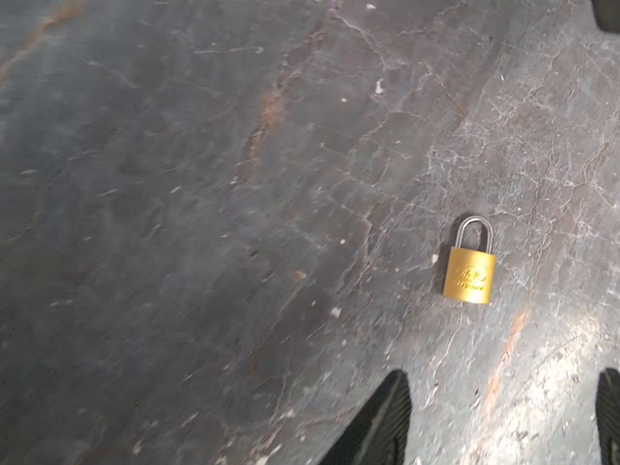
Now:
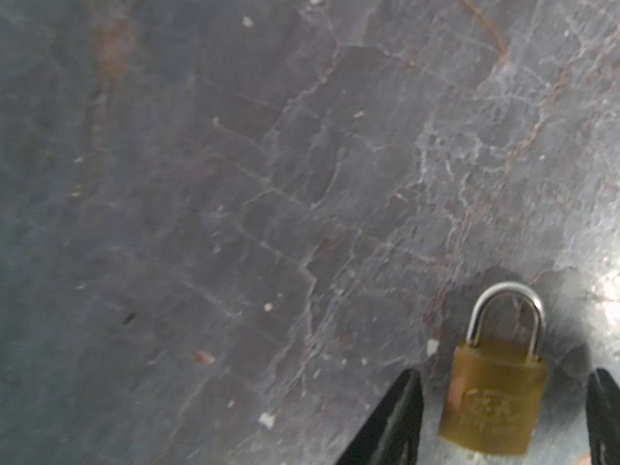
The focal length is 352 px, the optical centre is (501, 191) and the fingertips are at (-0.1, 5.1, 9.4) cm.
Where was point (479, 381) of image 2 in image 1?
[464, 260]
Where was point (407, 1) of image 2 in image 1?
[422, 94]
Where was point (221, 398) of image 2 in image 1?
[308, 300]
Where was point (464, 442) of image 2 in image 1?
[456, 298]
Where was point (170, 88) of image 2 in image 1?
[299, 128]
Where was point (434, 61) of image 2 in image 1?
[434, 119]
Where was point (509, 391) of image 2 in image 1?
[478, 263]
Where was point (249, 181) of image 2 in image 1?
[338, 174]
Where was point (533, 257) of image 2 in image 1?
[484, 208]
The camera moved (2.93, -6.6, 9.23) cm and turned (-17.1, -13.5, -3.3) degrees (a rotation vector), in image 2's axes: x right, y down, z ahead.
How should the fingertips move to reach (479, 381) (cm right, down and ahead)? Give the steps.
Match in image 1: (464, 260)
Lens distortion: small
Corrected for the turn = (464, 260) rotated by (17.1, 13.5, 3.3) degrees = (547, 154)
Shift in y = 154 - 381 = -227 px
Pixels from centre = 154 - 191 = -37 px
Depth = (focal length * move down - pixels from centre * move ahead) / shift = (352 * (-6.6) - (-37) * 9.23) / (-227) = (-2323.2 - (-341.51)) / (-227) = -1981.69 / (-227) = 8.7 cm
Right of the camera ~ -0.5 cm
Down from the camera ~ 4.4 cm
From the fingertips = (right, down, depth) - fingertips = (-0.5, 4.4, 8.7) - (-0.1, 5.1, 9.4) = (-0.4, -0.7, -0.7) cm
Between the fingers? yes
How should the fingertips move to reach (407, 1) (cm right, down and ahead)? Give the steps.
Match in image 1: (422, 94)
Lens distortion: small
Corrected for the turn = (422, 94) rotated by (17.1, 13.5, 3.3) degrees = (511, -32)
Shift in x = 511 - 407 = 104 px
Pixels from centre = 511 - 501 = 10 px
Depth = (focal length * move right - pixels from centre * move ahead) / shift = (352 * 2.93 - 10 * 9.23) / 104 = (1031.36 - 92.3) / 104 = 939.06 / 104 = 9.0 cm
Right of the camera ~ -2.4 cm
Down from the camera ~ -4.6 cm
From the fingertips = (right, down, depth) - fingertips = (-2.4, -4.6, 9.0) - (-0.1, 5.1, 9.4) = (-2.3, -9.7, -0.4) cm
Between the fingers? no
